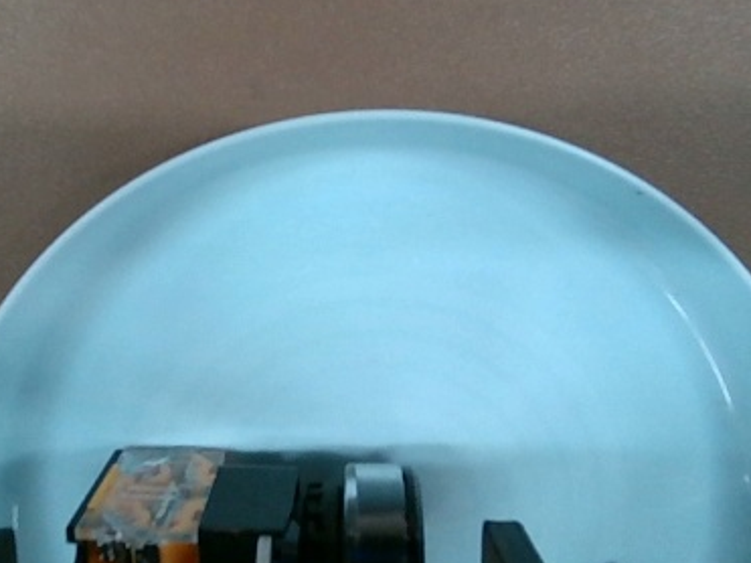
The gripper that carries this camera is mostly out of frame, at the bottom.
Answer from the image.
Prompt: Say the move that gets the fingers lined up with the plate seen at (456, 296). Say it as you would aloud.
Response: Four centimetres right, five centimetres up

